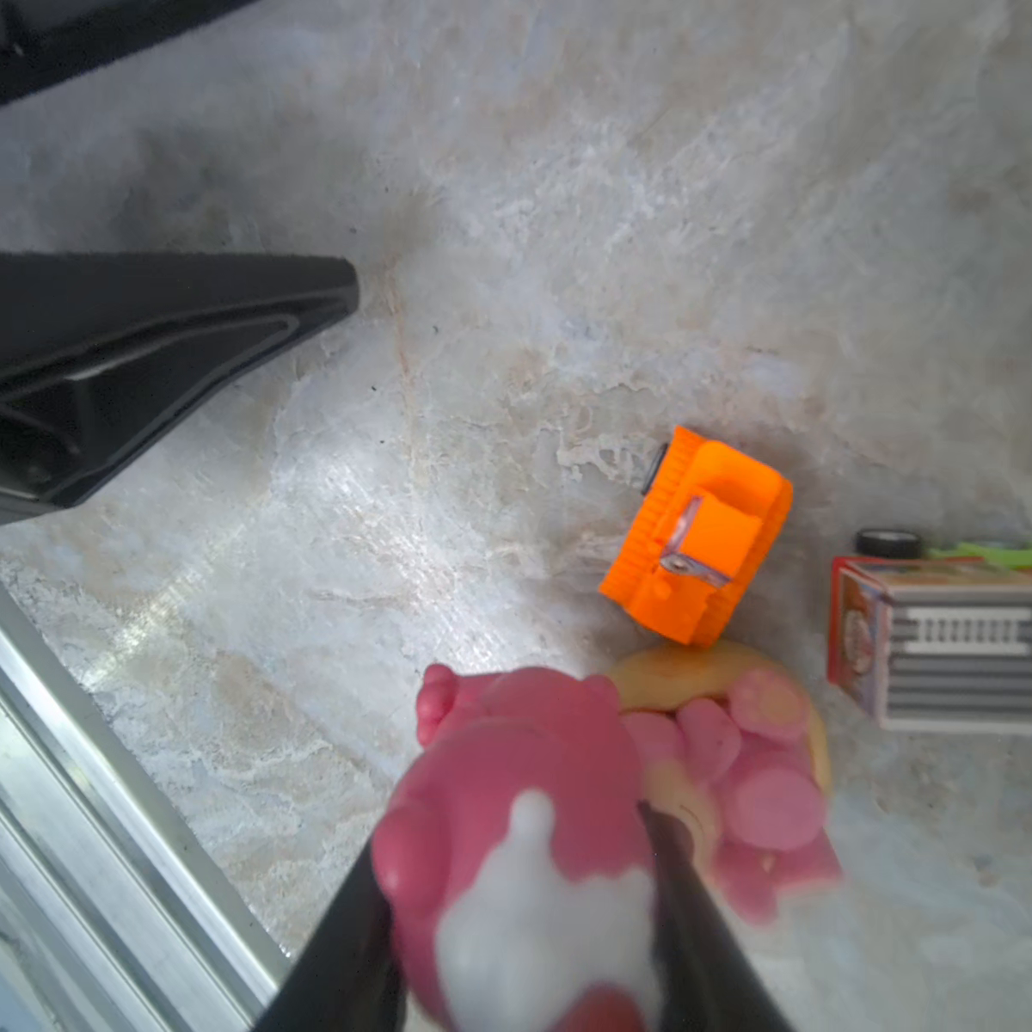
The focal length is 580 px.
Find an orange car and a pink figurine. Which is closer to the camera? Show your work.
Orange car: at (697, 536), depth ≈ 11.2 cm
Pink figurine: at (478, 777), depth ≈ 6.9 cm
Comparison: 6.9 < 11.2
Answer: pink figurine
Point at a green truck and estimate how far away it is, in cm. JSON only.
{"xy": [961, 634], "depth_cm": 10.4}
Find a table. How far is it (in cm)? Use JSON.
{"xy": [542, 267], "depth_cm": 14.2}
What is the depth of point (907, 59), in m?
0.12
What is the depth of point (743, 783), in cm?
11.8
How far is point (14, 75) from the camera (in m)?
0.13
